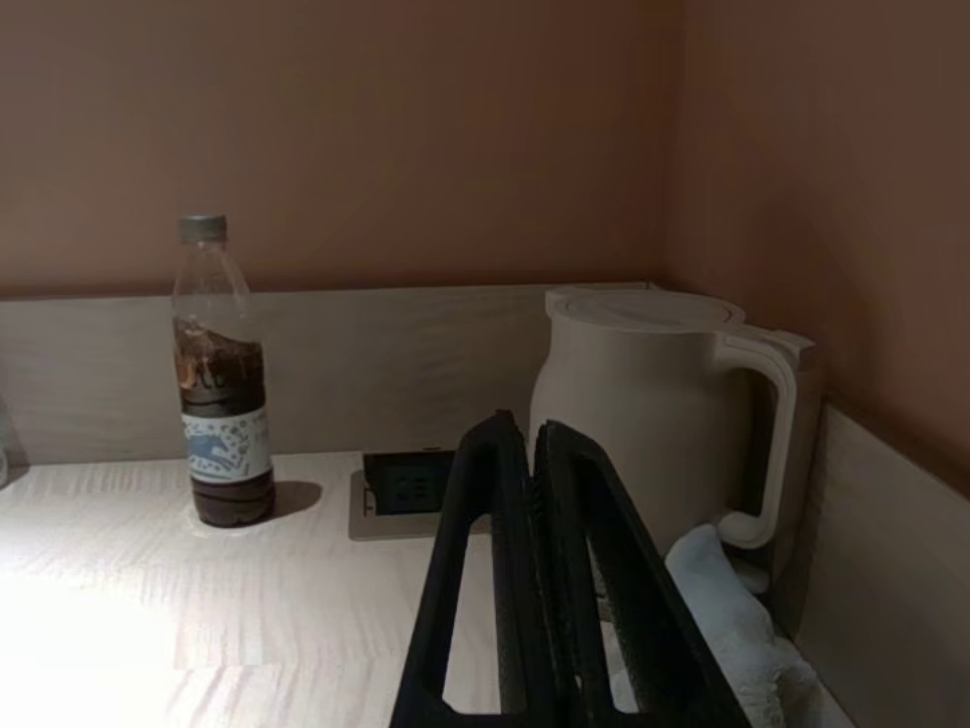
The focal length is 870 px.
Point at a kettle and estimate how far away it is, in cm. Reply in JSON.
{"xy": [653, 350], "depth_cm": 47.9}
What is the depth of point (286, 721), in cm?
46.5
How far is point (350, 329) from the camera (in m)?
0.75
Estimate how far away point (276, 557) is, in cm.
62.6
